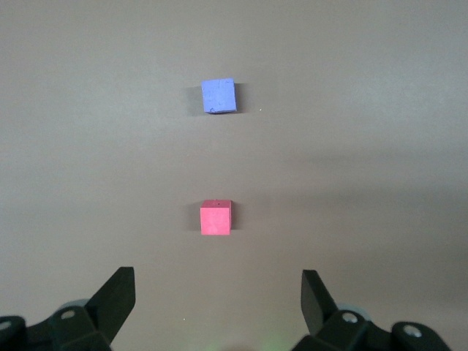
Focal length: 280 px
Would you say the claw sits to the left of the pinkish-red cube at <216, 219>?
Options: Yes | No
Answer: No
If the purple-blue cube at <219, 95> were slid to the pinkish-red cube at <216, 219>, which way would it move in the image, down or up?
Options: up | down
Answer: down
